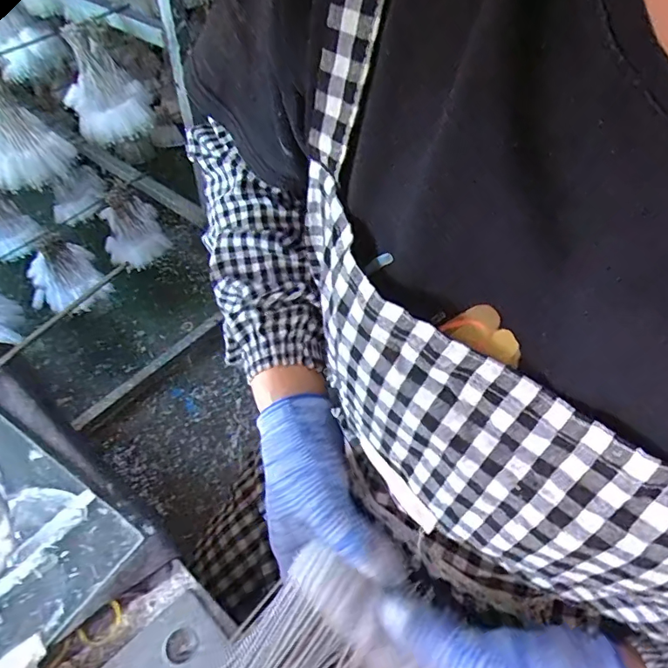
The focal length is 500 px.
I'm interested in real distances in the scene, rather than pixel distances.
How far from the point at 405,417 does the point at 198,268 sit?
4.702ft

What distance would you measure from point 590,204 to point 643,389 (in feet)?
0.216

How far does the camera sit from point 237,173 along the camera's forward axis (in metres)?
0.381

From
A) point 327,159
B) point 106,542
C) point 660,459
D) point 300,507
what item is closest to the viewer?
point 660,459

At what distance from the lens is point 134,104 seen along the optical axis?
3.031 feet

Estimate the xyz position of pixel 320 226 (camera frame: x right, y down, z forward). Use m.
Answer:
(-0.008, -0.061, 0.282)

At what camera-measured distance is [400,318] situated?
0.211 m

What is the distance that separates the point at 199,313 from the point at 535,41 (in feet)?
4.621

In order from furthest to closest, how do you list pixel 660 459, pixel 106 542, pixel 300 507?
pixel 106 542 > pixel 300 507 > pixel 660 459

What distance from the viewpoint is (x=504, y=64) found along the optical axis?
6.61 inches

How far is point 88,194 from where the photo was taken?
52.41 inches

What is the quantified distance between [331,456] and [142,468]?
37.86 inches

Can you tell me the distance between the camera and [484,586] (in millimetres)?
327

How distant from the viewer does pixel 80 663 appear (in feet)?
1.048

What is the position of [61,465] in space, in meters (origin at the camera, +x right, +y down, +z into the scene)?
(-0.216, 0.104, 0.397)

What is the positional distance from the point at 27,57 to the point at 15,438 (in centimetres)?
77.2

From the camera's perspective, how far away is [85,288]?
1219 mm

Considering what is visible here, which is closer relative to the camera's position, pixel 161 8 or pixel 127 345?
pixel 161 8

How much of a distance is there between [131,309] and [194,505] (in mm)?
619

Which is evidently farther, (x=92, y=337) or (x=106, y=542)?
(x=92, y=337)

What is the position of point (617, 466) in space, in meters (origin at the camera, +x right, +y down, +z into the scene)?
(0.100, 0.047, 0.177)

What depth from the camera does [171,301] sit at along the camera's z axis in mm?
1470

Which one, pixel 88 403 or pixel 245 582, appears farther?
pixel 88 403
